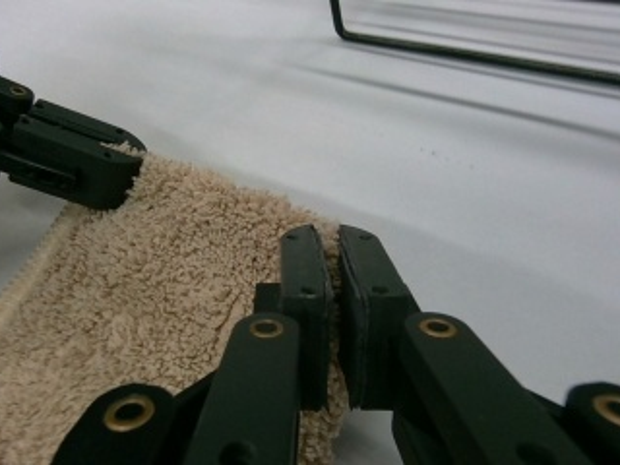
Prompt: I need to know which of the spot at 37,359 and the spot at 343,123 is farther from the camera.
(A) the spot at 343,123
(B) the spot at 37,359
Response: A

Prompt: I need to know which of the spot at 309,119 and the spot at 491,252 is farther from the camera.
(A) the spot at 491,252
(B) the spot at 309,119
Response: B

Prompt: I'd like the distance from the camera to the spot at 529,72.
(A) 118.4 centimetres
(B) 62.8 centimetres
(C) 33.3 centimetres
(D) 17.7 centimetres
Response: D

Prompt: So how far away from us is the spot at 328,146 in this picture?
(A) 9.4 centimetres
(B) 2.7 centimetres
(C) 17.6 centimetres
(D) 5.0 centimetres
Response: C

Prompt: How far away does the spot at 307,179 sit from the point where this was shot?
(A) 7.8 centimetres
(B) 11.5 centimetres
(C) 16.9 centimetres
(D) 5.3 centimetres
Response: C

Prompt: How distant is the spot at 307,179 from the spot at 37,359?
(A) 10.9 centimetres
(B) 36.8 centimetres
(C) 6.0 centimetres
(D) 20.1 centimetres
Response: A

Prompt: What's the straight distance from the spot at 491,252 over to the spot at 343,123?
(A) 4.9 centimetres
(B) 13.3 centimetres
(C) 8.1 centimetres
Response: C

